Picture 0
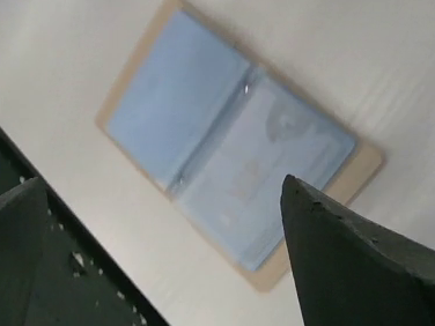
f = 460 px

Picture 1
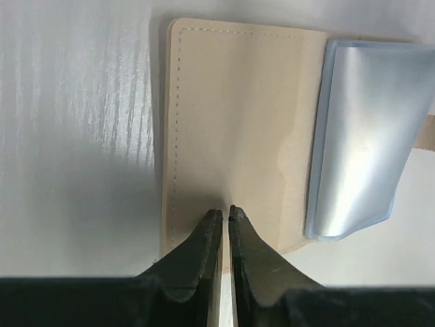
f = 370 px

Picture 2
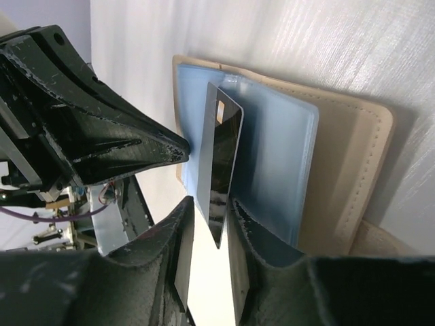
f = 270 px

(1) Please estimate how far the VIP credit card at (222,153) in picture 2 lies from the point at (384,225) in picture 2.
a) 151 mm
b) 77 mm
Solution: b)
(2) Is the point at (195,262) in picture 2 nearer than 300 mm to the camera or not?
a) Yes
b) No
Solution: a)
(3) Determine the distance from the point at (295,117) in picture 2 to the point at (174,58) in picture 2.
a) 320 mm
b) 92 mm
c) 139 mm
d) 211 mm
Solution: c)
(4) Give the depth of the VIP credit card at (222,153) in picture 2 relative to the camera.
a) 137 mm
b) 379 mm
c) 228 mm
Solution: a)
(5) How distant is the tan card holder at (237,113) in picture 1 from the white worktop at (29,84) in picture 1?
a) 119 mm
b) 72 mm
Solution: b)
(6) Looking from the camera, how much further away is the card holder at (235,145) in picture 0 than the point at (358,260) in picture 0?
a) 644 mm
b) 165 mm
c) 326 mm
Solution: b)
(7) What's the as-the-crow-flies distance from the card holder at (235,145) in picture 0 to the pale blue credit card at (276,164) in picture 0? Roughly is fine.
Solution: 26 mm
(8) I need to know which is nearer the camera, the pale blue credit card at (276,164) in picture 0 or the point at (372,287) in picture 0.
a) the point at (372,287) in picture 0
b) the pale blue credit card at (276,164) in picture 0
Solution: a)
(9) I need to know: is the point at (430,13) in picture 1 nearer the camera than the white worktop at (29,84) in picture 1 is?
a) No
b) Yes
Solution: a)
